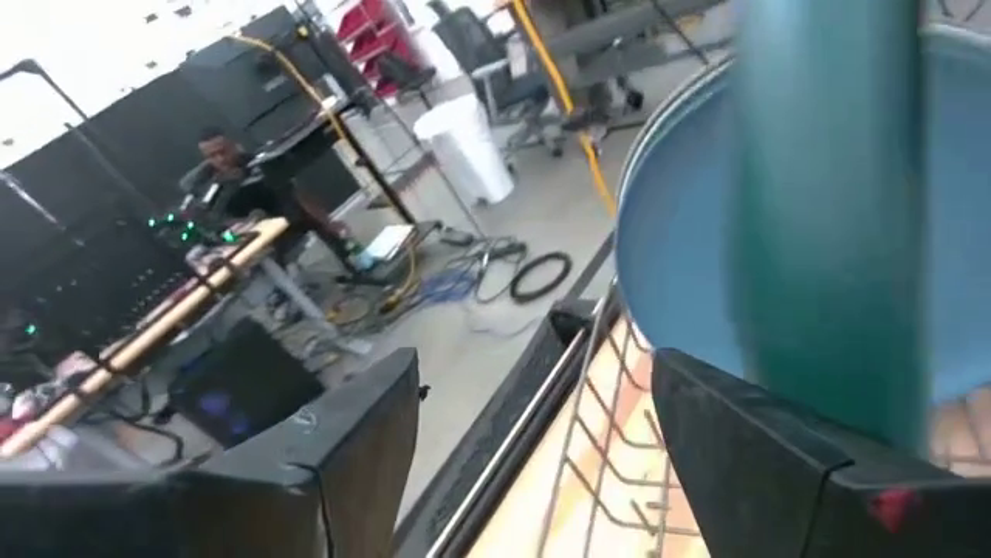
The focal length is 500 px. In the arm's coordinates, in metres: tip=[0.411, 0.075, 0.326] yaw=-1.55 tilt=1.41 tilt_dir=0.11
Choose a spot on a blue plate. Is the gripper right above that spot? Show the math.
Blue plate: pixel (675, 180)
Going straight down, the gripper lands: below the picture
Offset right in the picture ≈ 0.079 m
Offset up in the picture ≈ 0.257 m
Picture right, in the arm's axes = (cos(yaw), sin(yaw)) = (cos(-1.55), sin(-1.55)) = (0.021, -1.000)
Picture up, in the arm's axes = (-sin(yaw), cos(yaw)) = (1.000, 0.021)
Move = offset right × picture right + offset up × picture up = 0.079 × (0.021, -1.000) + 0.257 × (1.000, 0.021) = (0.259, -0.074) m
Target = tip + move = (0.411, 0.075) + (0.259, -0.074) = (0.670, 0.001) m
Length of the move = √(0.259² + (-0.074)²) = 0.269 m
Lined up (within 0.02 m)? 0.269 ≥ 0.02, so no
